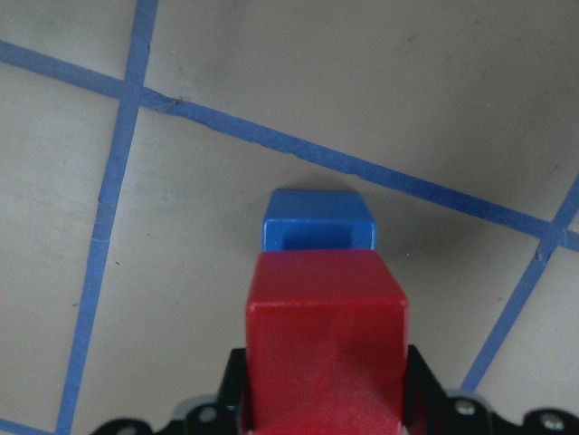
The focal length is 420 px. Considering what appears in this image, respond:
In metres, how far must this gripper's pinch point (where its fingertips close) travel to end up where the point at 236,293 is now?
0.097

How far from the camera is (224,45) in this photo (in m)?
0.204

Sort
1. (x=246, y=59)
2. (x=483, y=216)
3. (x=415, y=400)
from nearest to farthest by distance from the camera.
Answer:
1. (x=415, y=400)
2. (x=246, y=59)
3. (x=483, y=216)

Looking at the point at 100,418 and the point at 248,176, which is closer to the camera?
the point at 248,176

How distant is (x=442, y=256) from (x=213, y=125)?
14.3cm

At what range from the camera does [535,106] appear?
20.9cm

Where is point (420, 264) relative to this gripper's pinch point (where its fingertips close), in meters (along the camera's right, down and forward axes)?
(0.061, -0.031, 0.077)

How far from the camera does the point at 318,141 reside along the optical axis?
0.713ft

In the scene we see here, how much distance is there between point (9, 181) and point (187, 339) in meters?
0.133

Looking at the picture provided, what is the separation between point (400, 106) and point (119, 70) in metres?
0.141

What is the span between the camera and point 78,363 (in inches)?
10.38

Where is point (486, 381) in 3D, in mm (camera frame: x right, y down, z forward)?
(121, 101, 260)

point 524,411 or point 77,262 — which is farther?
point 524,411

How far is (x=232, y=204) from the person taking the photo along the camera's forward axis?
0.750 ft

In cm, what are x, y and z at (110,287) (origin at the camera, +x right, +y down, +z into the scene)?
(-10.6, 4.1, 24.6)

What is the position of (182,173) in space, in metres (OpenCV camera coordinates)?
(-0.058, -0.023, 0.224)

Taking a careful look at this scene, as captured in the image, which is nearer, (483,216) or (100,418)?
(483,216)

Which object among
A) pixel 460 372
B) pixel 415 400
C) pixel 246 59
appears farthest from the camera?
pixel 460 372

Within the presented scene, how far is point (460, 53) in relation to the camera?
0.665ft

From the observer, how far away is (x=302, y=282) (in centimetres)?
14.4

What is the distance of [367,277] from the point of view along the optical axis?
0.147 m

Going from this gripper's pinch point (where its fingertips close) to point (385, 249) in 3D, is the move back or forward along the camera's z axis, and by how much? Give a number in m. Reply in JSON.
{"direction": "forward", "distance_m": 0.074}

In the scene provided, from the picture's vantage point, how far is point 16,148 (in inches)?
8.74

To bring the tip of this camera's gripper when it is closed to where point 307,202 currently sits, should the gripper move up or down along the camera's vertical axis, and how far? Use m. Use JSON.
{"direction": "up", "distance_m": 0.065}

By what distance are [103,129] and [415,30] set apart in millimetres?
163

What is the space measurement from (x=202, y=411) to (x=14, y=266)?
0.635ft

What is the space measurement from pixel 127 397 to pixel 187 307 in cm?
8.0
